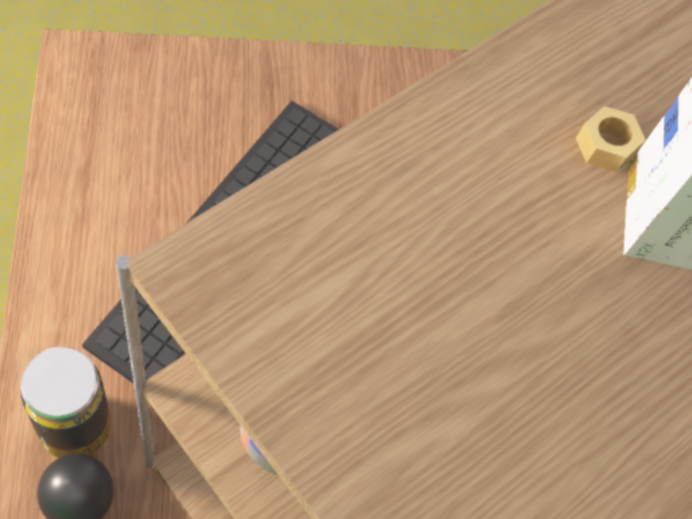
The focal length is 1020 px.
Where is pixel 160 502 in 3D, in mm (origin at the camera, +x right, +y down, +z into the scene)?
(-169, 221, 918)

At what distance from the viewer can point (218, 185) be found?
1059 millimetres

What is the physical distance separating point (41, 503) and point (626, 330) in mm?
525

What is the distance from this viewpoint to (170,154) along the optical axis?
3.554ft

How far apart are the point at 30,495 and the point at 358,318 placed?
1.581 feet

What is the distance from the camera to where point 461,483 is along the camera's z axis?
1.744 feet

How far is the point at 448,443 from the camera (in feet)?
1.77

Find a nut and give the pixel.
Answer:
(616, 129)

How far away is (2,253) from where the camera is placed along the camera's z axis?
1954 millimetres

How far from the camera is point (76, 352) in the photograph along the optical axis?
84.2 centimetres

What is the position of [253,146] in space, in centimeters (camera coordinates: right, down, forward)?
(-9.9, -12.0, 108.5)

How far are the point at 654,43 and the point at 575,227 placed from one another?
156 millimetres

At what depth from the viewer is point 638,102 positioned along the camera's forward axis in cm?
65.9

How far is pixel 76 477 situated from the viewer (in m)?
0.85

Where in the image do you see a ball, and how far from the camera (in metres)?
(75, 492), 0.846 metres
